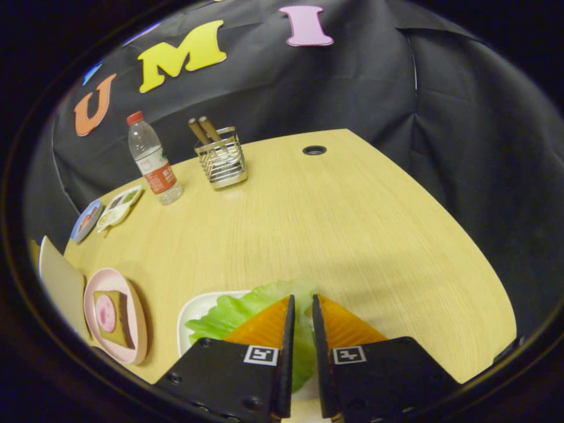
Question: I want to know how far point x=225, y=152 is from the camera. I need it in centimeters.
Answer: 32.7 centimeters.

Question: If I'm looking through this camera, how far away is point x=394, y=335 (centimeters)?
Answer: 11.3 centimeters.

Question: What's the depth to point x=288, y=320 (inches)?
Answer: 4.1 inches.

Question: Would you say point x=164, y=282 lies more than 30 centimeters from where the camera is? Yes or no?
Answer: No.

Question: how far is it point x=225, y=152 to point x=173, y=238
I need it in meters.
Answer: 0.198 meters.

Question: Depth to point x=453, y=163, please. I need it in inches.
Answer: 17.0 inches.

